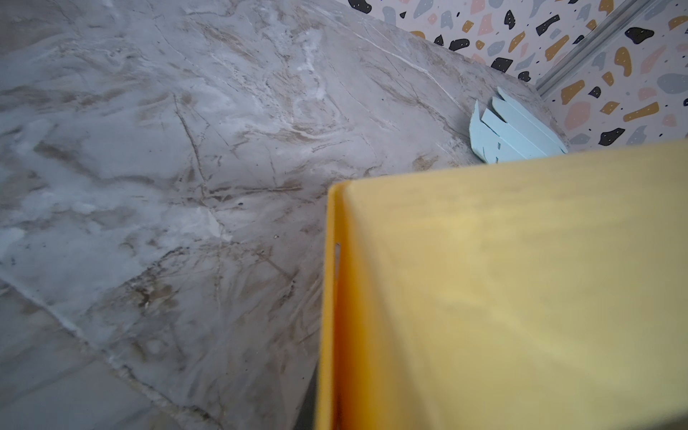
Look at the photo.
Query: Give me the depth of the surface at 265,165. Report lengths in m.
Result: 0.225
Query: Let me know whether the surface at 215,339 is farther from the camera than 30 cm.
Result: No.
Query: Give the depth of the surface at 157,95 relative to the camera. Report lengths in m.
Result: 0.213
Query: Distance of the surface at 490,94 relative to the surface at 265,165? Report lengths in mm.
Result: 515
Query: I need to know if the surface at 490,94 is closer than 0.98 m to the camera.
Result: Yes.
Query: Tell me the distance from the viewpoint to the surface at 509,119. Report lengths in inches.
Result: 18.4
